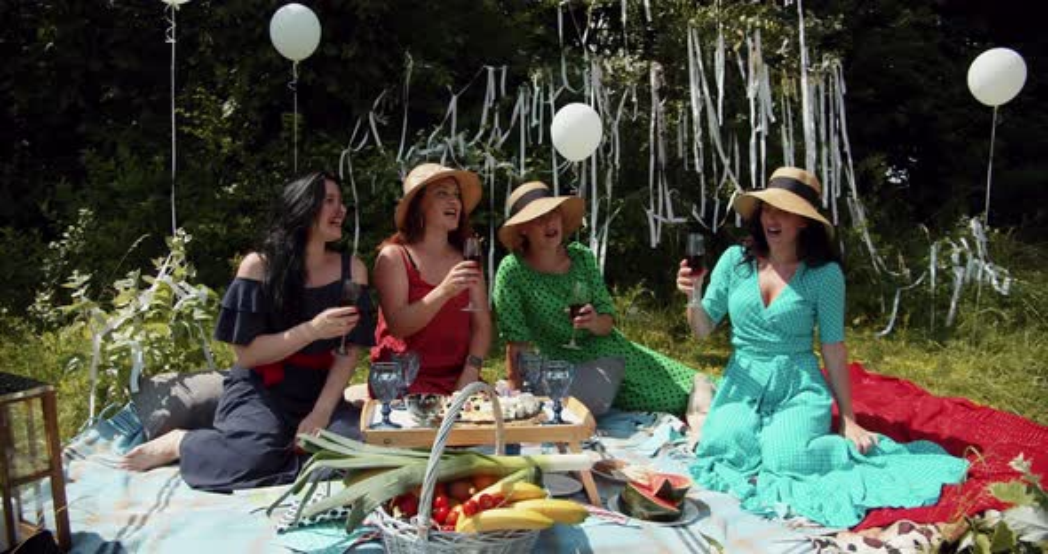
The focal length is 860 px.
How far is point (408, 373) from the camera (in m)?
3.078
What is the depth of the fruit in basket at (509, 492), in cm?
232.6
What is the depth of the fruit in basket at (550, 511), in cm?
227.7
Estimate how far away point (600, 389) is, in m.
4.070
